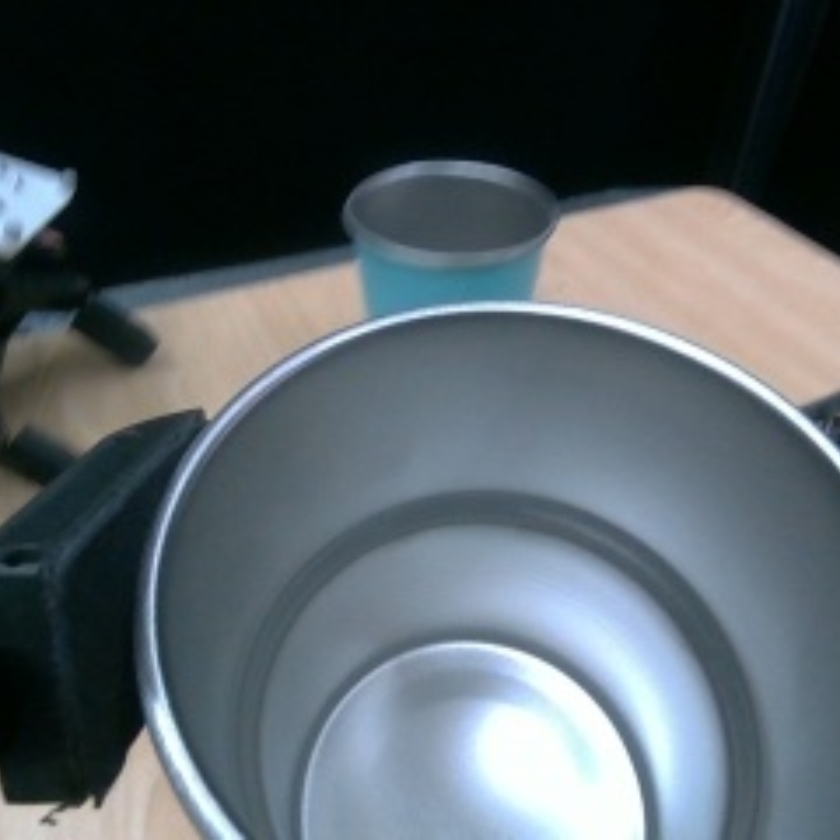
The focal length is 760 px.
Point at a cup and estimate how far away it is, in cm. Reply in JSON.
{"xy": [453, 218], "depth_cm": 33.7}
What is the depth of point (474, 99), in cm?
108.5
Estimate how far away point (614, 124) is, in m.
1.253
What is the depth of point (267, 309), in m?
0.455
